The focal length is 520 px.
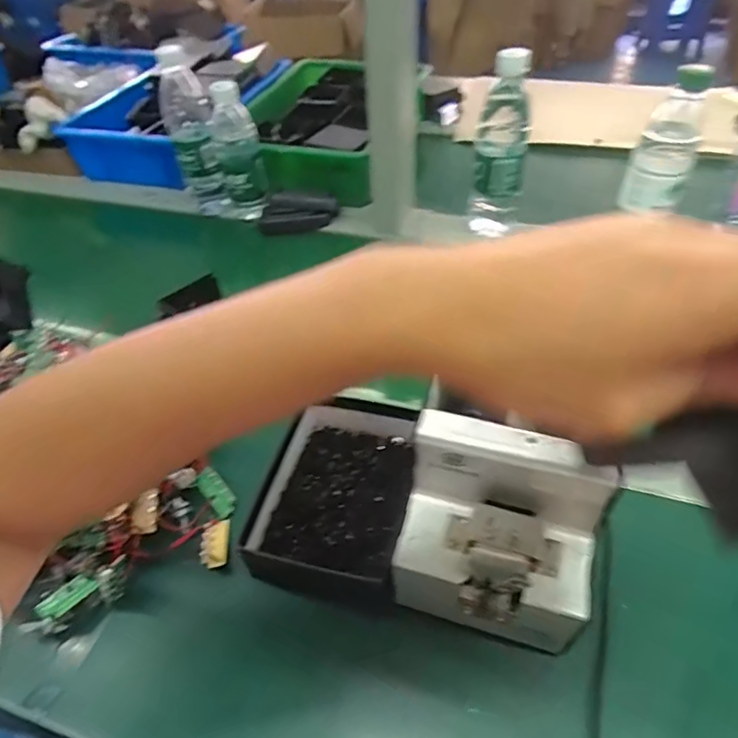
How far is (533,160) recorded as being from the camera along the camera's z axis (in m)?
1.02

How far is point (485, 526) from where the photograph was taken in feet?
1.10

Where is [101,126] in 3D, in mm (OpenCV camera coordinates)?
(-483, -438, 946)

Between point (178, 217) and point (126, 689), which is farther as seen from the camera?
point (178, 217)

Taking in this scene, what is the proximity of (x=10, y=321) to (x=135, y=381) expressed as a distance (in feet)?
1.63

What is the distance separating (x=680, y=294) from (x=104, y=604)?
44.1 cm

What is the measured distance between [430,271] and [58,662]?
413mm

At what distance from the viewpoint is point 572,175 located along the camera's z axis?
1.03 metres

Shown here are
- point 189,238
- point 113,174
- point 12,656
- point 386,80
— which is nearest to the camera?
point 12,656

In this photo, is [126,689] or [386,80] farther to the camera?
[386,80]

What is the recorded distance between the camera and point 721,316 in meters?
0.14

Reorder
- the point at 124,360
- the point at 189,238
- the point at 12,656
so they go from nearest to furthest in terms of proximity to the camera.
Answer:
1. the point at 124,360
2. the point at 12,656
3. the point at 189,238

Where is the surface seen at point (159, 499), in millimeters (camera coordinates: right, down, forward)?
(-178, 111, 444)

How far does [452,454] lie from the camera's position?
1.085 ft

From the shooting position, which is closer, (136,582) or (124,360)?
(124,360)

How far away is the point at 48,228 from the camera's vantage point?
3.637ft

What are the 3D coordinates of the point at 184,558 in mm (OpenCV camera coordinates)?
(-150, 154, 425)

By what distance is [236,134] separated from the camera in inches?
29.33

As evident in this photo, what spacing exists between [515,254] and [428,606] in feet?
1.04

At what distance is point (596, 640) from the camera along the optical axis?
36.8cm

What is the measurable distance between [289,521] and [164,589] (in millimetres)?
110

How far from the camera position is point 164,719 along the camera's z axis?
39.4 cm

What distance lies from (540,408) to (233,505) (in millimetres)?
361
